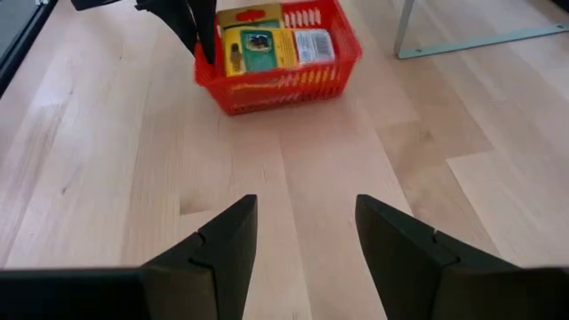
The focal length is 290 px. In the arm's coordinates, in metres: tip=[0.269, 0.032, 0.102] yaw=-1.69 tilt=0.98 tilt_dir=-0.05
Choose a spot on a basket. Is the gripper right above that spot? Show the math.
Basket: pixel (250, 92)
Spot straight below the gripper: (315, 281)
Offset right in the picture: about -0.052 m
Offset up in the picture: about 0.164 m
Picture right, in the arm's axes = (cos(yaw), sin(yaw)) = (cos(-1.69), sin(-1.69)) = (-0.119, -0.993)
Picture up, in the arm's axes = (-sin(yaw), cos(yaw)) = (0.993, -0.119)
Move = offset right * picture right + offset up * picture up = -0.052 * (-0.119, -0.993) + 0.164 * (0.993, -0.119) = (0.169, 0.032) m
New position = tip + move = (0.269, 0.032) + (0.169, 0.032) = (0.438, 0.064) m
Distance to move = sqrt(0.169^2 + 0.032^2) = 0.172 m
Lined up (within 0.02 m)? 0.172 >= 0.02, so no
